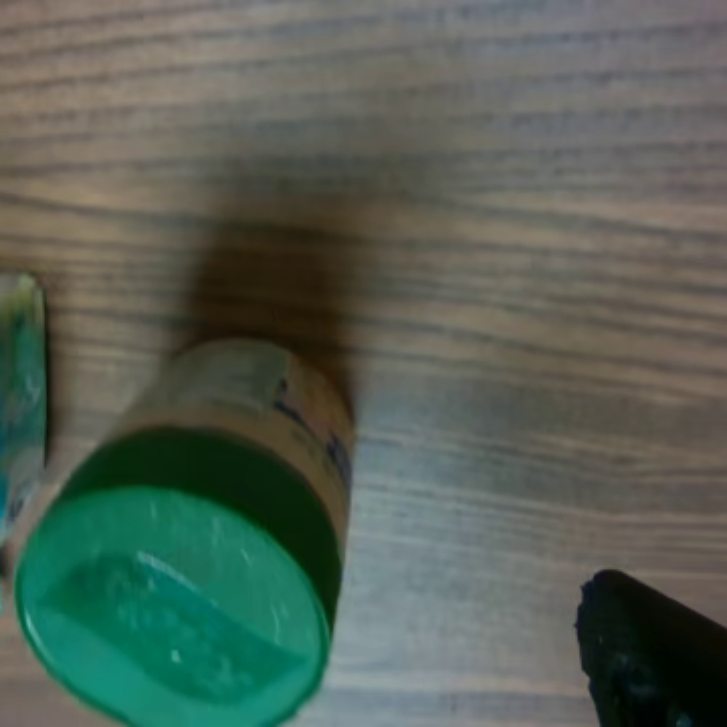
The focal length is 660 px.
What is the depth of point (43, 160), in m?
0.186
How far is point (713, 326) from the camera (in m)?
0.171
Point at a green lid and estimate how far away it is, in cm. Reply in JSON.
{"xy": [180, 558], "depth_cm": 12.3}
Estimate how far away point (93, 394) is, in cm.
21.1
